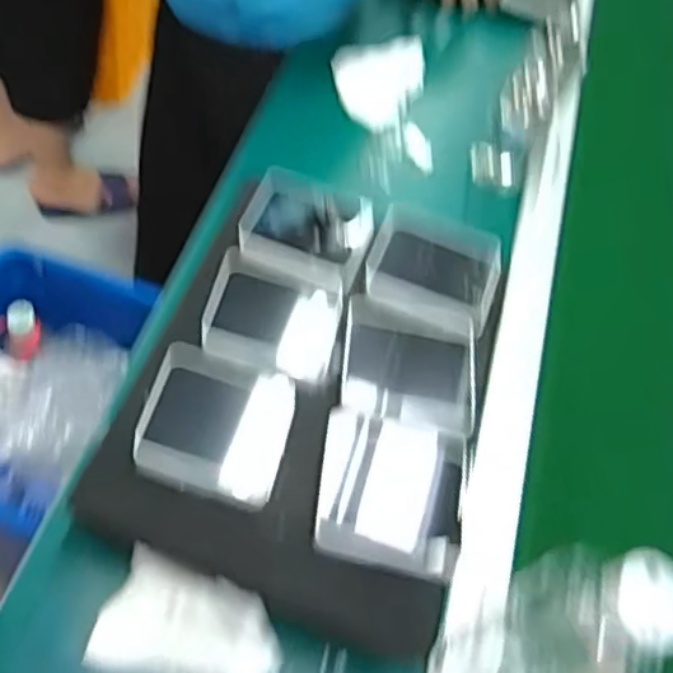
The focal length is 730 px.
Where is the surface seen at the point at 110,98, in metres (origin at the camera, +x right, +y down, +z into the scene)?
(-0.629, -0.659, 1.900)

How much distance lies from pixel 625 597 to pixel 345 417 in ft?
0.746

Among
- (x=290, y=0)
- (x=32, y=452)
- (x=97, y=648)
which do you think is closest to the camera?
(x=97, y=648)

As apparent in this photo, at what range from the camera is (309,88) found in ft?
2.910

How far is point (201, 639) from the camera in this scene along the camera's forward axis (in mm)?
507

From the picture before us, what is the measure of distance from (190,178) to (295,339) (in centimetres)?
53.5

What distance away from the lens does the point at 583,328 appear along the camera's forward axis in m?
1.313

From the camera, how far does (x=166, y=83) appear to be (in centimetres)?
100.0

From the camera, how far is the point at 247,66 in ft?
3.044

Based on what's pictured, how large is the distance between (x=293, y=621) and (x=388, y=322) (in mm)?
236

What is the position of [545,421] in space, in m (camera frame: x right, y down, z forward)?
(0.342, 0.141, 1.358)

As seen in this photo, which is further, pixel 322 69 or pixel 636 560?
pixel 322 69

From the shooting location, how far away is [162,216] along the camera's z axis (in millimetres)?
1067

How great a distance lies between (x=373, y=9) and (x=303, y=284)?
568 mm

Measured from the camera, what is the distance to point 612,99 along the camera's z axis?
1.162 metres

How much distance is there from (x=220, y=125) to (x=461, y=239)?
447 mm

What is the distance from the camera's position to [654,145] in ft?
3.852

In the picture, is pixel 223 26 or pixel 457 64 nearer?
pixel 223 26

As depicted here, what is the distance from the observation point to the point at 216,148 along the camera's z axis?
0.983 m

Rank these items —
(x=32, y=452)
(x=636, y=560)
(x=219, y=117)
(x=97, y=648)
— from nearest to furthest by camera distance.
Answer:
(x=636, y=560) < (x=97, y=648) < (x=32, y=452) < (x=219, y=117)

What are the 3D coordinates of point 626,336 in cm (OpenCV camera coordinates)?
(45.1, -0.6, 129.1)

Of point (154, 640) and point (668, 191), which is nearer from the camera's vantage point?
point (154, 640)

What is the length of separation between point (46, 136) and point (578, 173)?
4.043 ft
